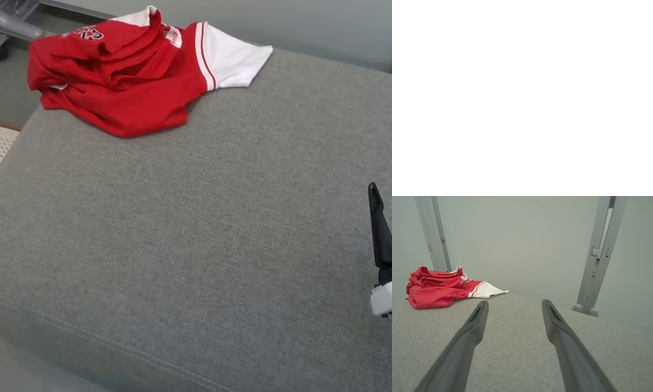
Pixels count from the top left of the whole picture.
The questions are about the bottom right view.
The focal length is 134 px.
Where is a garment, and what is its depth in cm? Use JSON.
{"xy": [441, 288], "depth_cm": 39.9}
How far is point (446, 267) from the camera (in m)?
1.087
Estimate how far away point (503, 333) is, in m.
0.275
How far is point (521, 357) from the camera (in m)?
0.223
